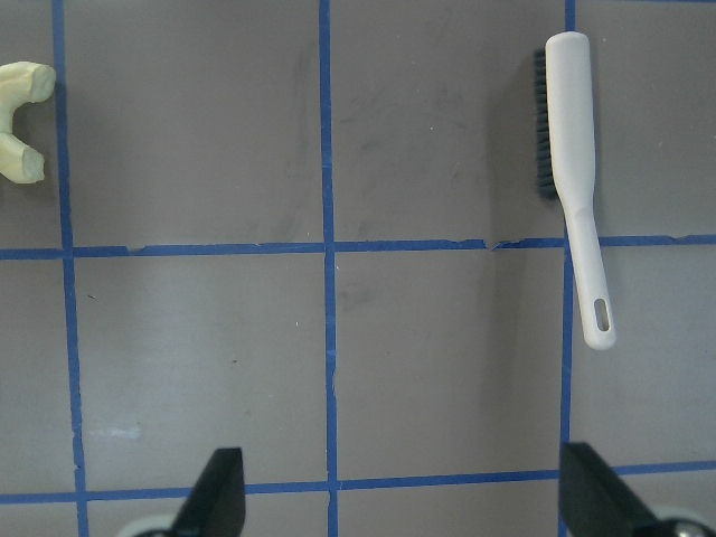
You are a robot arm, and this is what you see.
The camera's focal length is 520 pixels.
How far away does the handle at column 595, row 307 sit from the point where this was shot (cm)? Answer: 45.9 cm
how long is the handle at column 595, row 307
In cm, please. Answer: 12.4 cm
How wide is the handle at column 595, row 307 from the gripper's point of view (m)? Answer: 0.025 m
